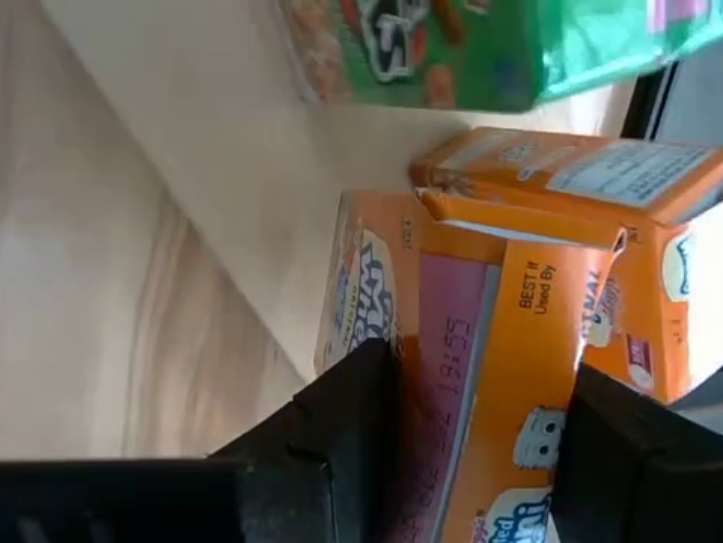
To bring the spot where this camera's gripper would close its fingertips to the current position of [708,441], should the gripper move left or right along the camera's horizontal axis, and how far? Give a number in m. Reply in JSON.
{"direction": "right", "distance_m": 0.023}

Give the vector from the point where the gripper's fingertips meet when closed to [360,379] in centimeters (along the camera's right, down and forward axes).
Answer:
(-2.2, -0.1, -2.5)

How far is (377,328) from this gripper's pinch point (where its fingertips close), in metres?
0.019

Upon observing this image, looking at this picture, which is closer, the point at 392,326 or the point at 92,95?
the point at 392,326

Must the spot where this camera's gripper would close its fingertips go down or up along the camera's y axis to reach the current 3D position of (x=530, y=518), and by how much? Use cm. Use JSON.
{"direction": "down", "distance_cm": 2.3}

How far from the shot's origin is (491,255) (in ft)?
0.243

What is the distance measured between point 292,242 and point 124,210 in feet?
0.245

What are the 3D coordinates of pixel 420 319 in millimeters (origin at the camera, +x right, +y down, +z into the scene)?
(11, 8, 85)

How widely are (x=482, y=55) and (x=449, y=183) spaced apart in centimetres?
10.1

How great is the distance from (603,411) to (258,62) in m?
0.166

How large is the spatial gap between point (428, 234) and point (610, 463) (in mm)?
45

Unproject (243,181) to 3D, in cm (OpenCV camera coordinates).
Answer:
(-4.4, -3.4, 19.2)

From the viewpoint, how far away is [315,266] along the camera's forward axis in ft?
0.708

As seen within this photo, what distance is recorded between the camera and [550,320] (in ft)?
0.244

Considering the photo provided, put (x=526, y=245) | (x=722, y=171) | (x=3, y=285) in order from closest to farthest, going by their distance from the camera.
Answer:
(x=526, y=245) < (x=722, y=171) < (x=3, y=285)

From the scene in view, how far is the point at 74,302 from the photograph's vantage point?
0.222 metres

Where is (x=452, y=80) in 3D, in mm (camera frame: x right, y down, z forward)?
(21, -43, 110)

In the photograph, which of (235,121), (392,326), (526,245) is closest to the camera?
(526,245)

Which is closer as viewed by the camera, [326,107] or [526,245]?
[526,245]

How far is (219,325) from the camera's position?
255 millimetres

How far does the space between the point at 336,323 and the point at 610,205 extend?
0.284 ft

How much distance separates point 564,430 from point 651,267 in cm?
7.5

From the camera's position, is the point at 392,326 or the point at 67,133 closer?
the point at 392,326

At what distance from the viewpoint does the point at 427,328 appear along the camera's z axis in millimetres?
84

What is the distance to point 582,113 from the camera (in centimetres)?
32.7

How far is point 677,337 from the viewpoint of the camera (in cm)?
13.7

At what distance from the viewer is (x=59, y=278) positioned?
217 millimetres
